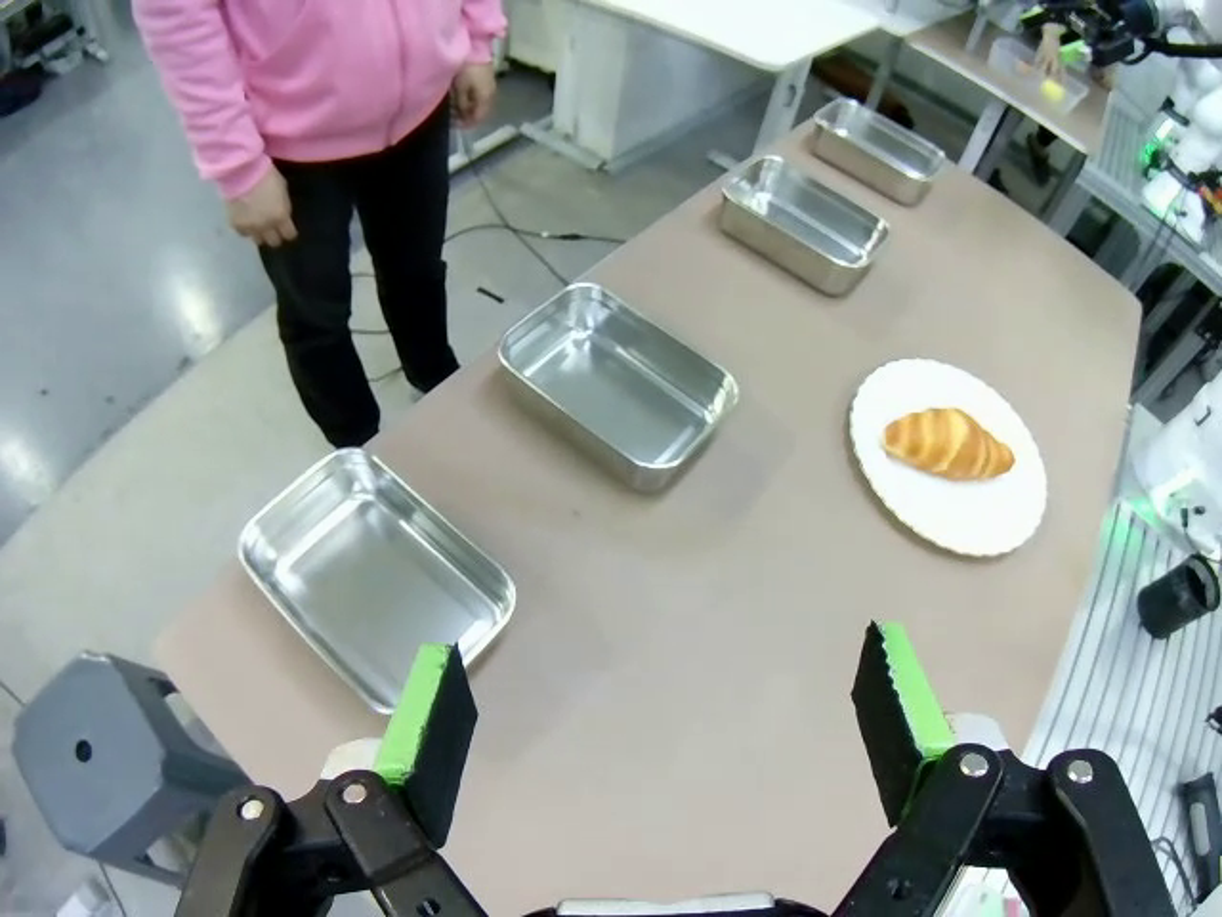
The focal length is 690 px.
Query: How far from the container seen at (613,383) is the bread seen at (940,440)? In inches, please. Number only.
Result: 12.0
